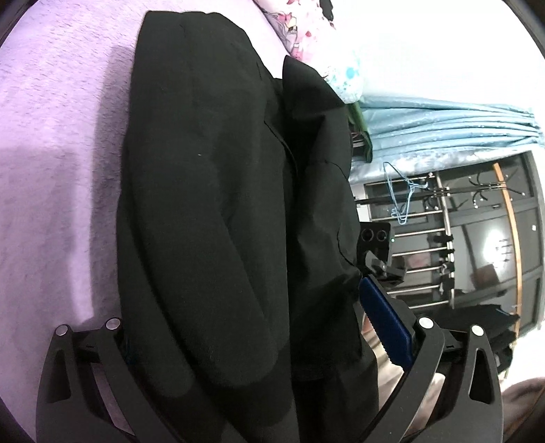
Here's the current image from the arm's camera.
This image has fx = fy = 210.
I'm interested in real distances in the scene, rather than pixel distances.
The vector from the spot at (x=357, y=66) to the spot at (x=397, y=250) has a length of 116.9 cm.
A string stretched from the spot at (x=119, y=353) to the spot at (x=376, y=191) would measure 153.5 cm.
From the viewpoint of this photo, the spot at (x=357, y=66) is 69.8 cm away.
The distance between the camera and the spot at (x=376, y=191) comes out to 135.3 cm.
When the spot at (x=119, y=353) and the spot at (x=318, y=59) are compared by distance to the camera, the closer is the spot at (x=119, y=353).
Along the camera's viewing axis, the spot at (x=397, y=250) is 130.1 cm out.
